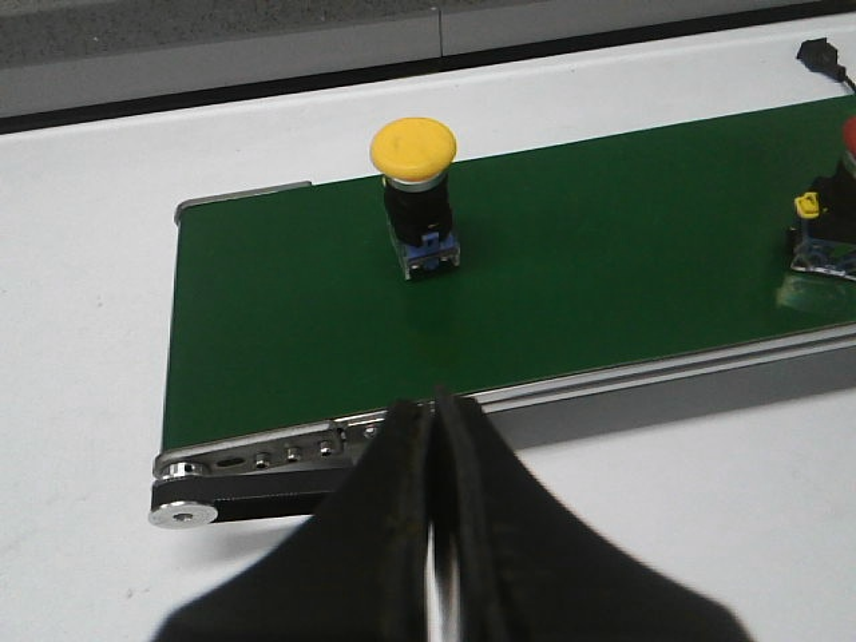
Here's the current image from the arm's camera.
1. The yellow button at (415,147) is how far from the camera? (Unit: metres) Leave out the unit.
0.279
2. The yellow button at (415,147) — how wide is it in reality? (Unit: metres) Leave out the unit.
0.036
